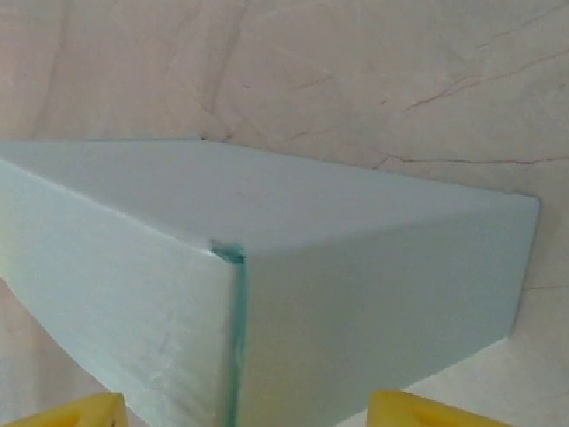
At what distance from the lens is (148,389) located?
10.2 cm

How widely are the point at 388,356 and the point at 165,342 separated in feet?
0.154

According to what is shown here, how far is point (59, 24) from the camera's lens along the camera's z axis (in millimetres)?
359

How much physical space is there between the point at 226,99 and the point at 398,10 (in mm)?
89

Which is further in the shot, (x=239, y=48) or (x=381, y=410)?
(x=239, y=48)

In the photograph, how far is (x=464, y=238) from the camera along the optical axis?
0.124 m

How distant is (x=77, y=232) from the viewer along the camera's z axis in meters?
0.119

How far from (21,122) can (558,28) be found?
0.405 meters

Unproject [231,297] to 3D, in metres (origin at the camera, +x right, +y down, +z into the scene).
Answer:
(-0.008, 0.012, 0.082)

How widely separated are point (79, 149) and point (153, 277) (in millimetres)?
94

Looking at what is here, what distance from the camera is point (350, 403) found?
0.110 m

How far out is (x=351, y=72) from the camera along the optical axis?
0.620ft

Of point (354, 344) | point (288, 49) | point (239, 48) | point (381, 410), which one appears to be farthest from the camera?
point (239, 48)

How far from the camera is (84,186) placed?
12.3cm

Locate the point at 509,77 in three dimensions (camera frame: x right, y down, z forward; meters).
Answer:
(0.060, -0.036, 0.152)

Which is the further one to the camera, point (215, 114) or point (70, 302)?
point (215, 114)

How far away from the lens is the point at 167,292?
3.67 inches

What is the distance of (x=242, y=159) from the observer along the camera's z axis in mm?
184

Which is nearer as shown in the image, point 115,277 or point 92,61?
point 115,277

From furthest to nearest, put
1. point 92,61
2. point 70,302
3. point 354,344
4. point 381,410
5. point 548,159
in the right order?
point 92,61
point 548,159
point 70,302
point 354,344
point 381,410

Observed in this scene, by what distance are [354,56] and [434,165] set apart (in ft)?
0.153

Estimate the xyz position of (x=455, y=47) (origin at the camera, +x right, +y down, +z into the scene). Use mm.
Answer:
(49, -48, 162)

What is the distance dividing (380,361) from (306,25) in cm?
13.2
